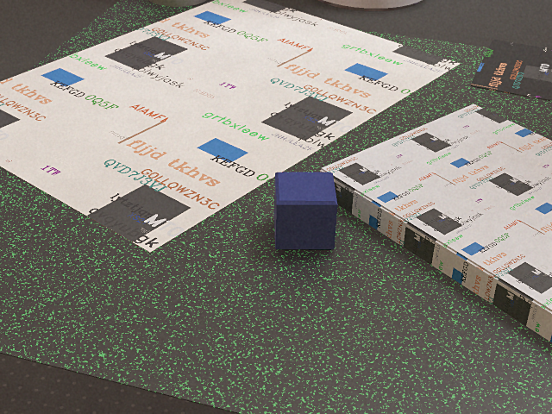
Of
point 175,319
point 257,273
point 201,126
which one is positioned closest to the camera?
point 175,319

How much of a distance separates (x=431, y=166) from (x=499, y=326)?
11.2 centimetres

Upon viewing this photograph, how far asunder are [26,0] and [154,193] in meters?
0.312

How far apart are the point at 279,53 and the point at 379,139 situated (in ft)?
0.447

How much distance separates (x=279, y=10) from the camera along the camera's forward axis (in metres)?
0.691

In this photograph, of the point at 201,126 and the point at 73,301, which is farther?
the point at 201,126

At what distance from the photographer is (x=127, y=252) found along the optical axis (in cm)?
42.3

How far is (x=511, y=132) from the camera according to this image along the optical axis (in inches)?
19.75

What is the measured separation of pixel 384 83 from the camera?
1.923 feet

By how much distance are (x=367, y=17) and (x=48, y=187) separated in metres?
0.321

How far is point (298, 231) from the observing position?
0.420m

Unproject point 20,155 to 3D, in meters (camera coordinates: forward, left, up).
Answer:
(0.496, 0.145, 0.029)

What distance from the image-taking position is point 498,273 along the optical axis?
0.391 meters

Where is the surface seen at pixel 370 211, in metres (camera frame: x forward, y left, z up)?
(0.443, -0.048, -0.002)

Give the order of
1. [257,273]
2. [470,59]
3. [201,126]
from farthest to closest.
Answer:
[470,59] > [201,126] > [257,273]

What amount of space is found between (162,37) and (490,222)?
1.034 ft

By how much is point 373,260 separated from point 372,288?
0.070ft

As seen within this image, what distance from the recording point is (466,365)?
364 millimetres

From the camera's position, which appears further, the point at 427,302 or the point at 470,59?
the point at 470,59

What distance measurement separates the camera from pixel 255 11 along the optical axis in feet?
2.260

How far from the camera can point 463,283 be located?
40.7cm

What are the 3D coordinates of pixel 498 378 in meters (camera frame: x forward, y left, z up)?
(0.358, -0.091, -0.070)
